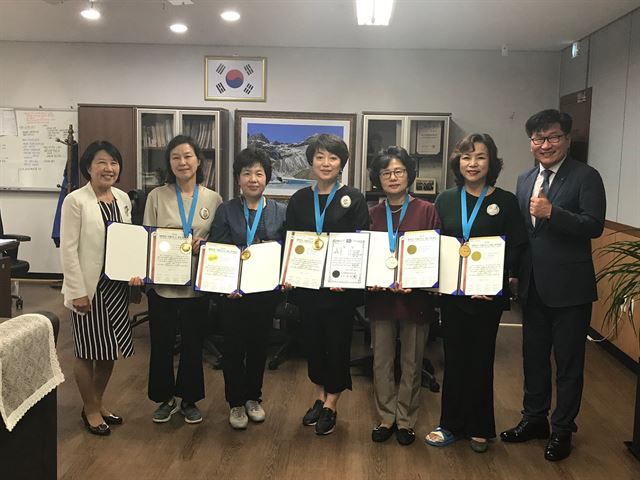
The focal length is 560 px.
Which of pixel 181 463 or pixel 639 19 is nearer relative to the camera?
pixel 181 463

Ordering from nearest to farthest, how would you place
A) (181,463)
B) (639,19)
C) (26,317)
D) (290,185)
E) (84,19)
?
(26,317)
(181,463)
(639,19)
(84,19)
(290,185)

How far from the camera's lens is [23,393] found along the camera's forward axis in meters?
1.78

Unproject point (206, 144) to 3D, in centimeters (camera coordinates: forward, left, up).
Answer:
(585, 118, 99)

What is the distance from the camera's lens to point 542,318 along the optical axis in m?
2.68

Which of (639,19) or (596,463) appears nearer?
(596,463)

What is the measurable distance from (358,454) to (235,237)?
1180 mm

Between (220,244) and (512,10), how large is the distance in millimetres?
3175

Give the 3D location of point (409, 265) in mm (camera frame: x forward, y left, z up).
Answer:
(2557, -406, -116)

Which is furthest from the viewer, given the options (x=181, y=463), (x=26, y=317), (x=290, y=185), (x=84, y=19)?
(x=290, y=185)

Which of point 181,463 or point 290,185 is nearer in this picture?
point 181,463

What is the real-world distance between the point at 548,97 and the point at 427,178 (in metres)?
1.59

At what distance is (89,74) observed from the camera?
20.1 ft

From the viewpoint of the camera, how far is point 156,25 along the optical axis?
5223 millimetres

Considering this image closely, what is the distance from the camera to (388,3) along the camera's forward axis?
3811mm

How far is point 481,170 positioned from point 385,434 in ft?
4.42

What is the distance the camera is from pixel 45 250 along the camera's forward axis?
643 centimetres

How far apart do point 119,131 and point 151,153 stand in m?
0.38

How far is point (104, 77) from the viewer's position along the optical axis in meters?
6.12

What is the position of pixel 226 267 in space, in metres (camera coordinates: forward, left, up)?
(2.67, 0.44, -0.13)

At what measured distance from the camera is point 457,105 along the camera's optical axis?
600 cm

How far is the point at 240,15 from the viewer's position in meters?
4.76

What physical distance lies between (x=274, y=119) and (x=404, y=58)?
1522 millimetres
